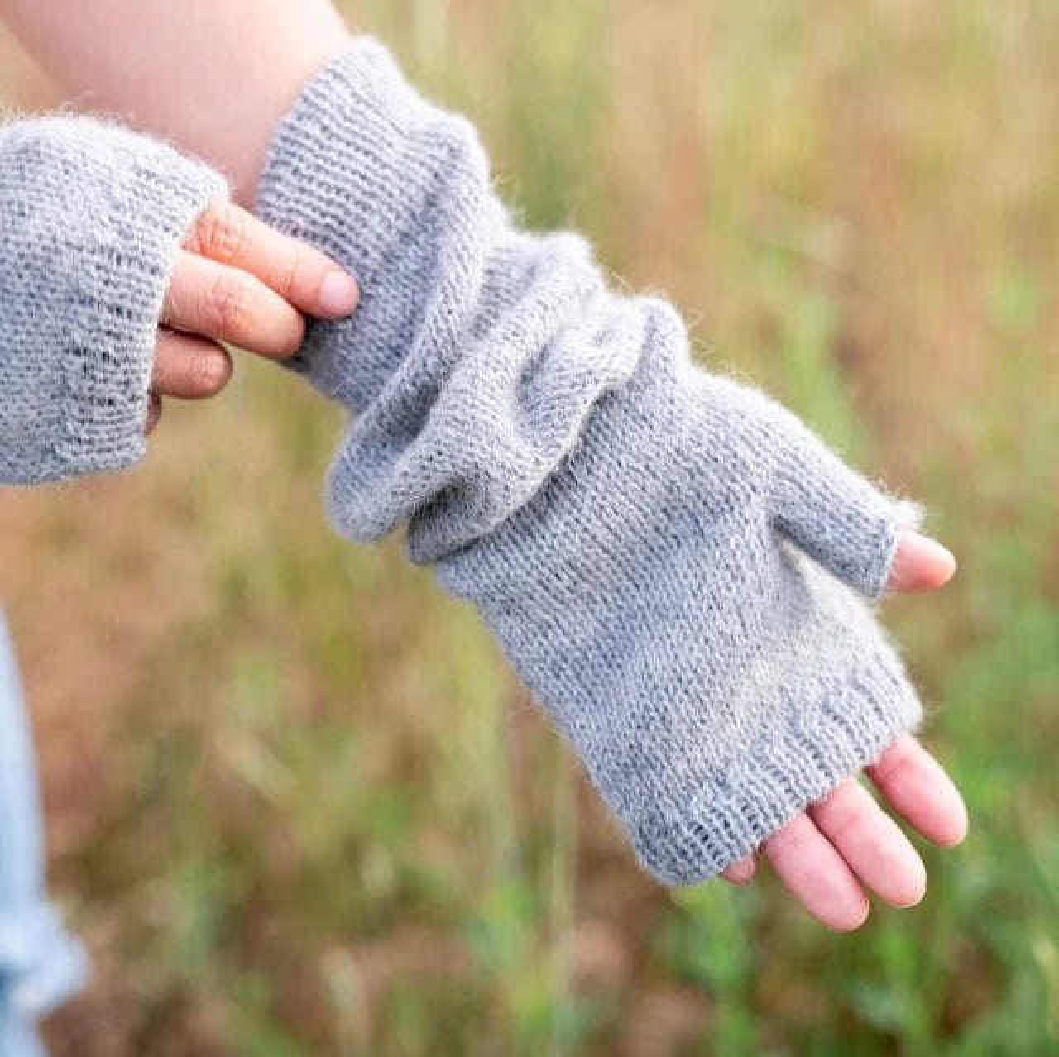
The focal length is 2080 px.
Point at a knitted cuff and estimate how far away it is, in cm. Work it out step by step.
Position in the image: (589, 483)
Opposite edges: (298, 106), (828, 788)
Size in the image = √((828 - 298)² + (788 - 106)²) = 864 px
Actual size ≈ 22.0 cm
Distance = focal length × actual size / size in the image = 2080 × 22.0 / 864 = 53.0 cm
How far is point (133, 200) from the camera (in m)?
0.508
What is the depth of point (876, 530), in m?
0.506
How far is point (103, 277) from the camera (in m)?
0.502
